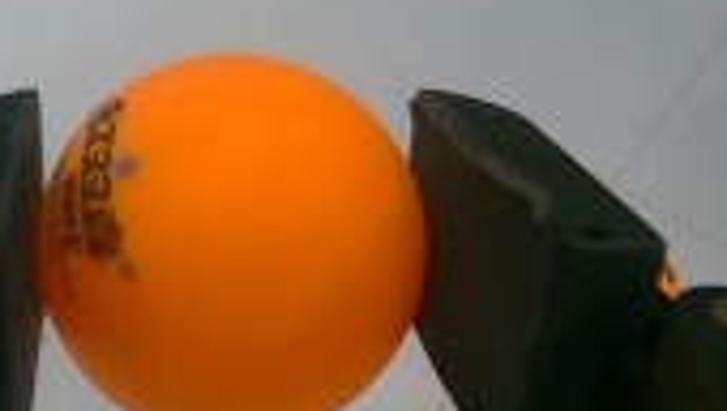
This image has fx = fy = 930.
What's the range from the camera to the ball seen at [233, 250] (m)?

0.088

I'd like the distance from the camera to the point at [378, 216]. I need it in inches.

3.8

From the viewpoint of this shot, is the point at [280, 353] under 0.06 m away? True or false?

False.

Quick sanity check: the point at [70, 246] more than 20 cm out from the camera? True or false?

False.

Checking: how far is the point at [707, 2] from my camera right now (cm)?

37.8

